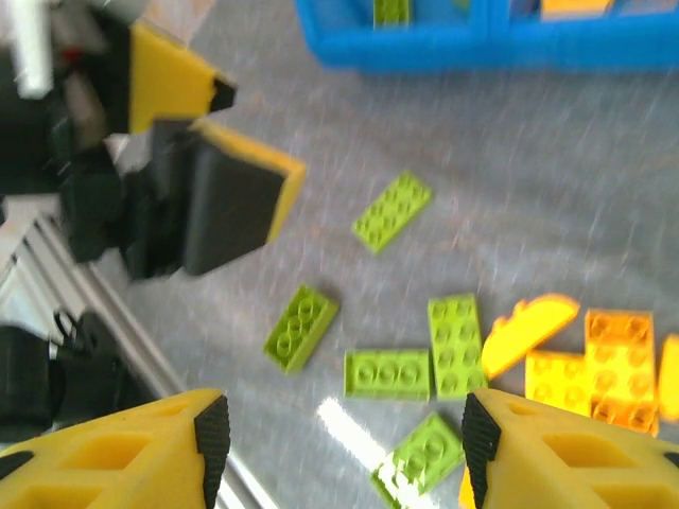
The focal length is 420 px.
| claw tip to the orange lego at 557,376 distance | 19.6 cm. |
| the green brick at 310,313 left-right relation to gripper | Left. |
| depth reading for the green brick at 310,313 | 33.1 cm. |
